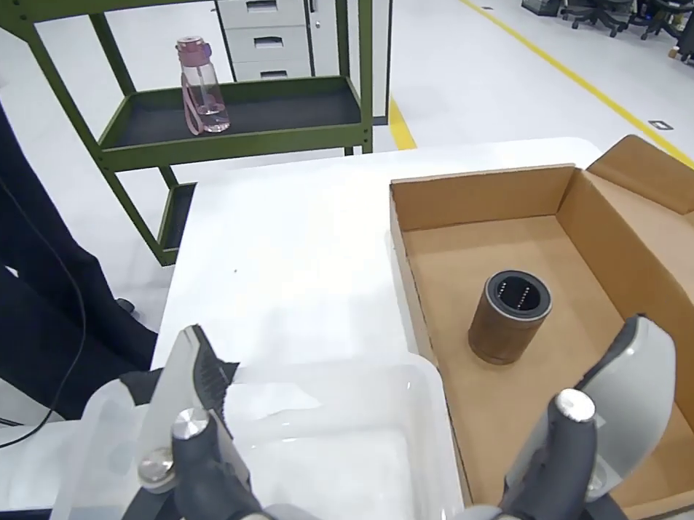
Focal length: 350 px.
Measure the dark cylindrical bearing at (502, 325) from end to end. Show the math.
Real size: about 8.1 cm
Opposite edges: (485, 361), (529, 274)
Size in the image = sqrt((529 - 485)^2 + (361 - 274)^2) = 97 px
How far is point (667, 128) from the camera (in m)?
1.644
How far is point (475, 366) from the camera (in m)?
0.300
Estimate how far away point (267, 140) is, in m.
0.816
